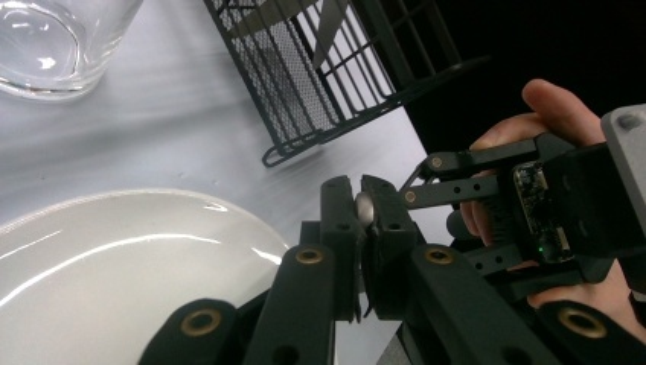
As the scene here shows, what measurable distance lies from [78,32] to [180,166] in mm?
84

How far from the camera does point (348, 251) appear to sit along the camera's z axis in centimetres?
8.0

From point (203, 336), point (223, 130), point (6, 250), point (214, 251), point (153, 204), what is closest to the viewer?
point (203, 336)

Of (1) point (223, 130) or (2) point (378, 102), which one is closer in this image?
(1) point (223, 130)

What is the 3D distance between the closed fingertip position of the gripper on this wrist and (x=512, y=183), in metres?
0.101

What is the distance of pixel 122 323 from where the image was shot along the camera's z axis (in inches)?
5.93

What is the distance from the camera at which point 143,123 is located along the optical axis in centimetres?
19.0

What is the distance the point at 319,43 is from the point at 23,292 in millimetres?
209

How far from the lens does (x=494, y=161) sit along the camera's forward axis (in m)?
0.170

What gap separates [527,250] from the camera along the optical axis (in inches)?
6.36

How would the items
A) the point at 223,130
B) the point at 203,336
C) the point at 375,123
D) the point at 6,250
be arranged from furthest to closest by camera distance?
the point at 375,123 > the point at 223,130 > the point at 6,250 > the point at 203,336

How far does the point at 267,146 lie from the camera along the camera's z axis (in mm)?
251

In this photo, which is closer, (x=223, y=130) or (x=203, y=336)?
(x=203, y=336)

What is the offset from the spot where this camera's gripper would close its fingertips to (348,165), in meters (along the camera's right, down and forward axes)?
(0.014, -0.024, 0.203)

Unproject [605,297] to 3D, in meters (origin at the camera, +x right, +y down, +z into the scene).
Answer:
(0.137, 0.056, 0.159)

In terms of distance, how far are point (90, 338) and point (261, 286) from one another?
0.087m

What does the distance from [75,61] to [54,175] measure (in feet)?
0.197

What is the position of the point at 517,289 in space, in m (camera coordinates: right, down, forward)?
(0.091, 0.051, 0.154)

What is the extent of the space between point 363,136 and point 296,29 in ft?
0.401

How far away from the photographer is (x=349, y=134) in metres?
0.330

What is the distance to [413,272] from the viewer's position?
71 mm

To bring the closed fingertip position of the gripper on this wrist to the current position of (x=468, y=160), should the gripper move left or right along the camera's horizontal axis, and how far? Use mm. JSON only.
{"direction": "right", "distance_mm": 66}

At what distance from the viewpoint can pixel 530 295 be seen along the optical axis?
0.155 metres

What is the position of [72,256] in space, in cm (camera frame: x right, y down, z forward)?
(-10.6, 3.1, 13.9)

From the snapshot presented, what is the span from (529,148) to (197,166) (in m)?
0.189

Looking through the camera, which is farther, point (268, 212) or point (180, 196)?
point (268, 212)

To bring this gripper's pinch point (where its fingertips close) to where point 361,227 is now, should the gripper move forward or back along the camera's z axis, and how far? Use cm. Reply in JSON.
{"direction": "back", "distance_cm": 2.4}
